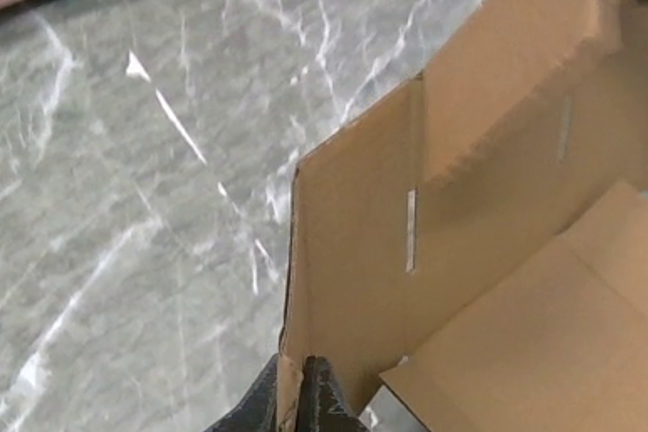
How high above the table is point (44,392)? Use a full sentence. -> Point (44,392) is 0.0 in above the table.
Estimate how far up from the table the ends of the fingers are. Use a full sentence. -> The fingertips are 4.6 in off the table.
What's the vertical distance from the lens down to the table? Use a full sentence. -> The lens's height over the table is 10.0 in.
